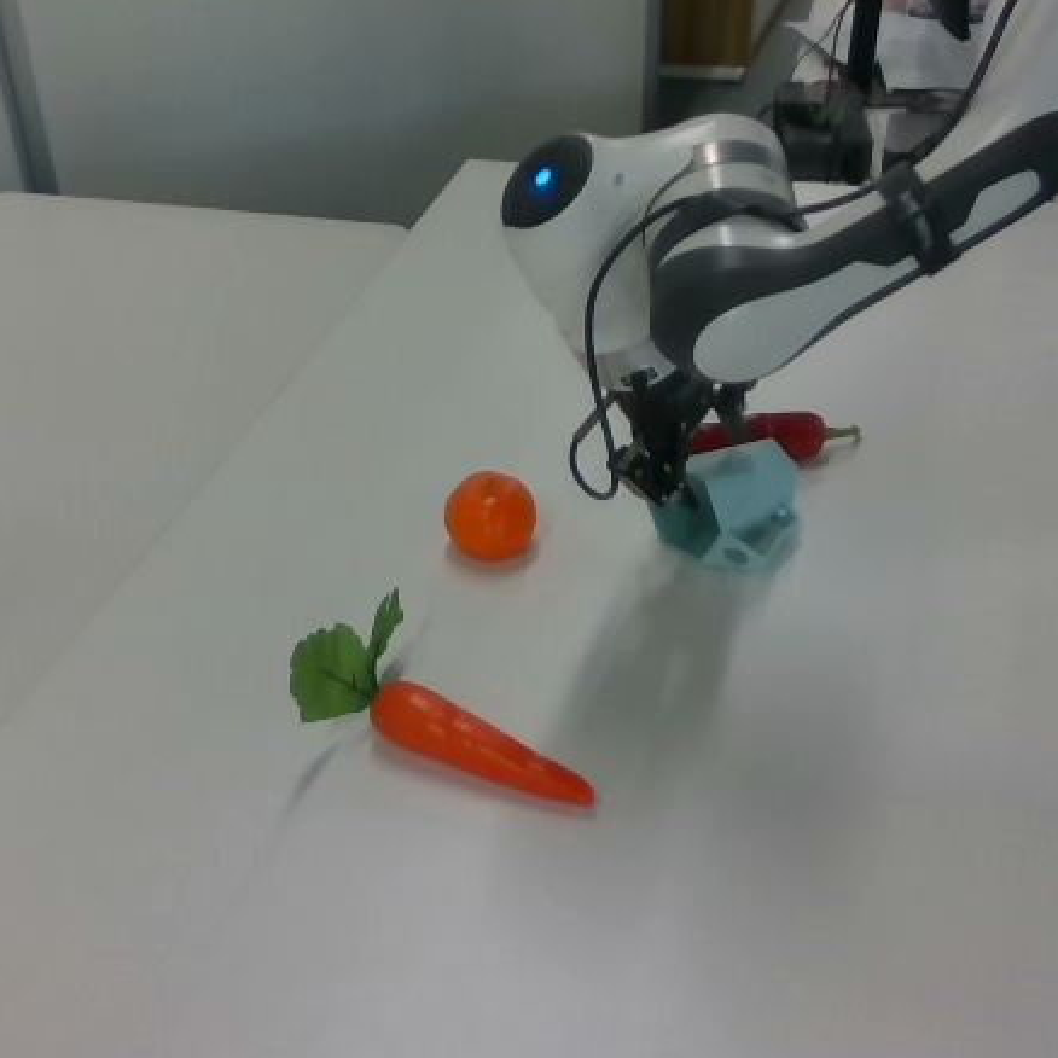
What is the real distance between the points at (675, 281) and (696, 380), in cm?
18.9
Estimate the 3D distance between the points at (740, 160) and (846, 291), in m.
0.111
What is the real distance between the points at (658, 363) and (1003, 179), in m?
0.264
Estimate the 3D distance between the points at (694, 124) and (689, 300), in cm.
13.5
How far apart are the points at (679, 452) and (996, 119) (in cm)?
36.5
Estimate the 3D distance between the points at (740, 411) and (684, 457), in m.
0.070
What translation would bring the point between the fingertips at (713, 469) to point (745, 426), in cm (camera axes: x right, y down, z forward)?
2.1, -3.3, -1.8
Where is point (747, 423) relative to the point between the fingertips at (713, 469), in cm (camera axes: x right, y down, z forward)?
2.5, -3.6, -0.9
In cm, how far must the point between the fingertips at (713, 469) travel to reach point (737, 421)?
4.7
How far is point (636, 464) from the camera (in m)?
1.098
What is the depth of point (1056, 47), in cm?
79.5
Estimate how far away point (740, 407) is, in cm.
114.9
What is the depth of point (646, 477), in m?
1.108
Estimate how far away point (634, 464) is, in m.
1.096
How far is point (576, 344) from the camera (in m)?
1.015
